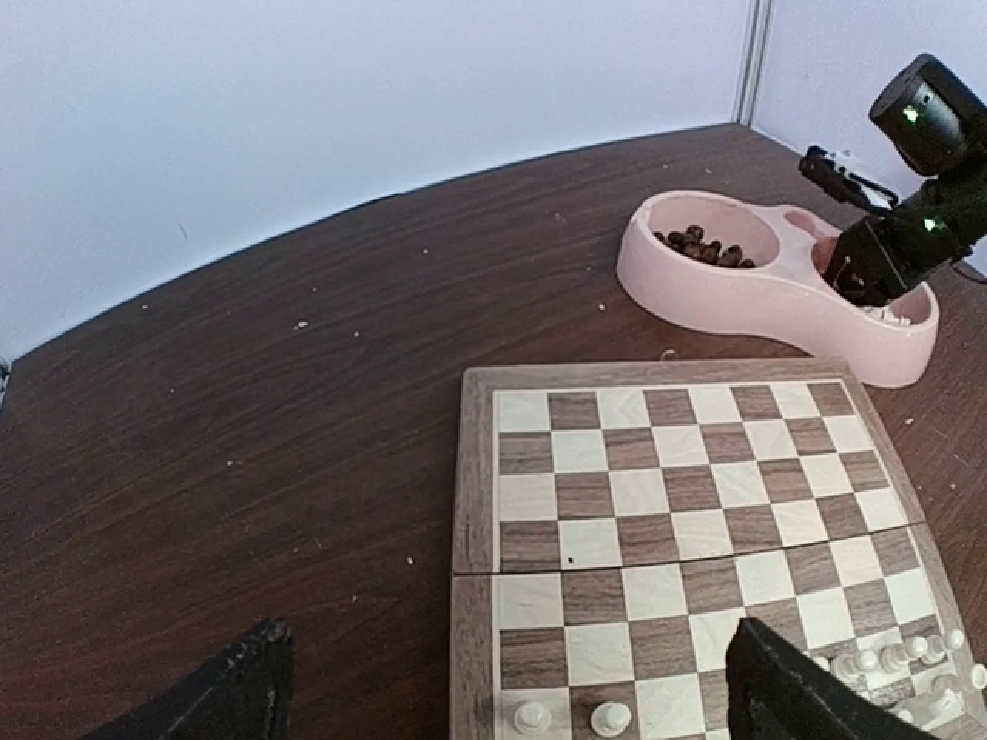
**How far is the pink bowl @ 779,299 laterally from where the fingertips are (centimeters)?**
21.2 to the right

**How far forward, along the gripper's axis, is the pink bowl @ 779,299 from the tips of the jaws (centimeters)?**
30.5

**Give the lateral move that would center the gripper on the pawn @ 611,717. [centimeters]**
4.3 to the right

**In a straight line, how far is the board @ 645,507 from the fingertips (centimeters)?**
19.0

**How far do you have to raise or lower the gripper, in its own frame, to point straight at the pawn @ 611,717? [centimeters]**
12.3 down

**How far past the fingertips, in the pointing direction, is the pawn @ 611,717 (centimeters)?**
5.2

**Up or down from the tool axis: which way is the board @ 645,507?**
down

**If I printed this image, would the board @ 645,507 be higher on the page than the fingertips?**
yes

